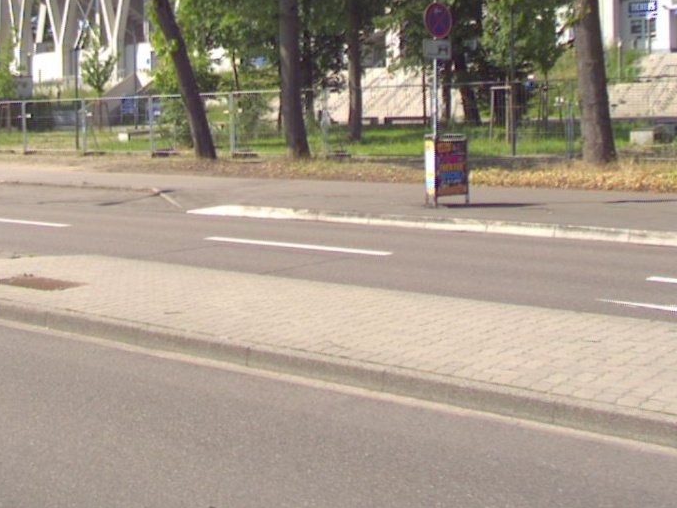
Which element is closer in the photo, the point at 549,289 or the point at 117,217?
the point at 549,289

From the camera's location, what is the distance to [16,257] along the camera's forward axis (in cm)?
1167

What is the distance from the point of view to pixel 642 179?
774 inches

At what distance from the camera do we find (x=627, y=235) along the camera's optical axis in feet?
45.5

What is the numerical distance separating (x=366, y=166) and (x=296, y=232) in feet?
31.6

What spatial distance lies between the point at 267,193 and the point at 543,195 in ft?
17.9

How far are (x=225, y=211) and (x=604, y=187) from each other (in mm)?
7144

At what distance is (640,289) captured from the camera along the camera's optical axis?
10.1 metres

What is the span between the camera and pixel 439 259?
39.6ft

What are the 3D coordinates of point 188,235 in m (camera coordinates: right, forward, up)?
(-2.20, 14.56, 0.25)

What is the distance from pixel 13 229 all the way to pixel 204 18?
68.5 feet

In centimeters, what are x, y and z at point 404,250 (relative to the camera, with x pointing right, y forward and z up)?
(80, 1288, 6)

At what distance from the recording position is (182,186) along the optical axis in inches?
909

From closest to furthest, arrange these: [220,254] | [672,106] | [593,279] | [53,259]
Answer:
[593,279], [53,259], [220,254], [672,106]

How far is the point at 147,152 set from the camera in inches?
1446

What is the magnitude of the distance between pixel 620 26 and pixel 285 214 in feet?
182

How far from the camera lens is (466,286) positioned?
10.1 metres

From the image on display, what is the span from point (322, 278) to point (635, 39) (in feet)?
200

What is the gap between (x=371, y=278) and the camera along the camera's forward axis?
34.4 ft

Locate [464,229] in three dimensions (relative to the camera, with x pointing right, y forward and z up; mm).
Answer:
(1809, 15137, 378)

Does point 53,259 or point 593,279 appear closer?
point 593,279

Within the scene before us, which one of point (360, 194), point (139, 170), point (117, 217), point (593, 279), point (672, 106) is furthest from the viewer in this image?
point (672, 106)
